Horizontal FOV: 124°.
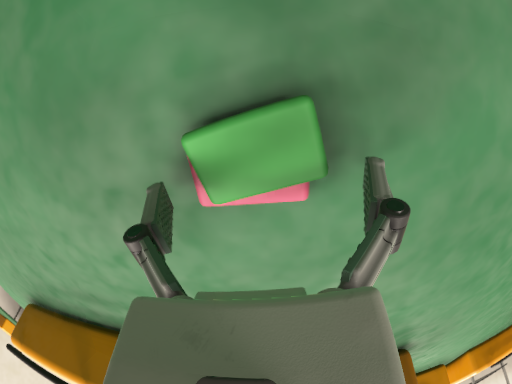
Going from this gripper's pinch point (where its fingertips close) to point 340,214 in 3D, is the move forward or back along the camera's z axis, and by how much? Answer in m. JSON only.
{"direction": "forward", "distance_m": 0.047}

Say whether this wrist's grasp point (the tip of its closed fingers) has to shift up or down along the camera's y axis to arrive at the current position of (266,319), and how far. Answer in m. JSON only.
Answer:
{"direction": "down", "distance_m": 0.038}

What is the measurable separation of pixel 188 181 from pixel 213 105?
6.8cm

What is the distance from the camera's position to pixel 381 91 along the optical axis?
0.467 feet

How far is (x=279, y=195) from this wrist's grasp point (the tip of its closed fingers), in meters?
0.028

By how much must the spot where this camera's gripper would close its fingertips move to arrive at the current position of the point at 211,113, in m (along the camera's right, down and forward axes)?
(-0.036, -0.050, 0.001)

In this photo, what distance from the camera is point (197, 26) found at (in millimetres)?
124

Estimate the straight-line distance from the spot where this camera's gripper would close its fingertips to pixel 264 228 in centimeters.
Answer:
7.1

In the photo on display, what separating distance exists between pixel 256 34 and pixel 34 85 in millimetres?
210

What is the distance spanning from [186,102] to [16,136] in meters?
0.225

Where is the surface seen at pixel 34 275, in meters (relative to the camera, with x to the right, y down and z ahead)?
(-0.505, 0.190, 0.345)

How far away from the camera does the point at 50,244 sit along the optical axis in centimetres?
26.4

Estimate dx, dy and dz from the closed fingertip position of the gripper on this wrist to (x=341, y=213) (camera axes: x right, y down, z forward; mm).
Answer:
(73, 25, 46)

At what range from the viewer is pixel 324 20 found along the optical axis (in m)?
0.119

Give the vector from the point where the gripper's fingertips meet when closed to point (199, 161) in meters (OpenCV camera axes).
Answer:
(-0.042, -0.015, -0.004)

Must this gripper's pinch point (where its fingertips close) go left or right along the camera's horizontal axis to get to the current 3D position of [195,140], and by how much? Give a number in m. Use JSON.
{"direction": "left", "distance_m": 0.043}

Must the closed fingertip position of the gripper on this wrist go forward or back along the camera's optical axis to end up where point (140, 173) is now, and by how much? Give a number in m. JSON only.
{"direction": "forward", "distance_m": 0.030}

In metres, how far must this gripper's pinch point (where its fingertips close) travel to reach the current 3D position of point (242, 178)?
0.014

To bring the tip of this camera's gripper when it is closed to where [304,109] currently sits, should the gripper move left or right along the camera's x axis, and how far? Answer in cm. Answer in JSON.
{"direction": "right", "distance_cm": 2.4}

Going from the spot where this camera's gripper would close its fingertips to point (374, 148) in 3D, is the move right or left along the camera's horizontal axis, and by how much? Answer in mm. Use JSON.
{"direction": "right", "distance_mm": 88}
